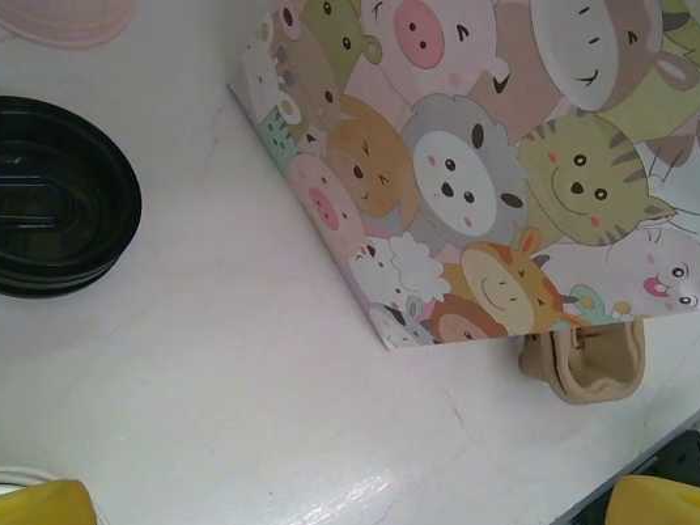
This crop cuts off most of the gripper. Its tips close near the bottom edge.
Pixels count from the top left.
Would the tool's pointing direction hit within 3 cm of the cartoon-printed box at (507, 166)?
no
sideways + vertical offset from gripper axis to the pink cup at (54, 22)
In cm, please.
15.4 cm to the left, then 9.4 cm up
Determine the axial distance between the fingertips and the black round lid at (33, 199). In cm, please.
17.1 cm
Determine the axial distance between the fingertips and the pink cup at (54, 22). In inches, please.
9.3 in
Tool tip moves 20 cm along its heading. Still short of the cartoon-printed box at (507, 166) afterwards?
no
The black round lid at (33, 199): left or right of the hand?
left
